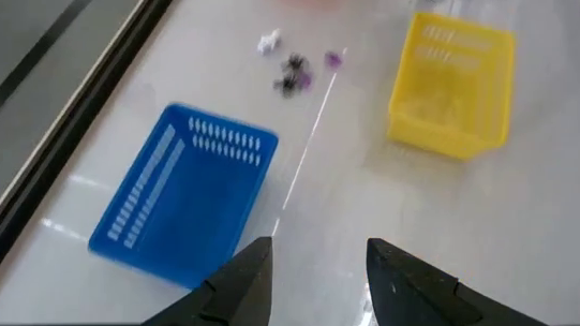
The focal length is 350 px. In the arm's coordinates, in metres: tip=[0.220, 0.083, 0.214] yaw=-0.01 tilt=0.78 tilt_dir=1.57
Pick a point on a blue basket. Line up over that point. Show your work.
Blue basket: at (168, 231)
Going straight down, the gripper lands at: (302, 316)
Gap right in the image ~ -0.130 m
Gap up in the image ~ 0.078 m
Image right, in the arm's axes = (cos(yaw), sin(yaw)) = (cos(-0.01), sin(-0.01)) = (1.000, -0.010)
Image up, in the arm's axes = (-sin(yaw), cos(yaw)) = (0.010, 1.000)
Move = gap right * image right + gap up * image up = -0.130 * (1.000, -0.010) + 0.078 * (0.010, 1.000) = (-0.129, 0.079) m
Target = tip + move = (0.220, 0.083) + (-0.129, 0.079) = (0.091, 0.162) m
Distance to move = sqrt((-0.129)**2 + 0.079**2) = 0.151 m
Already lined up (within 0.02 m)? 0.151 >= 0.02, so no
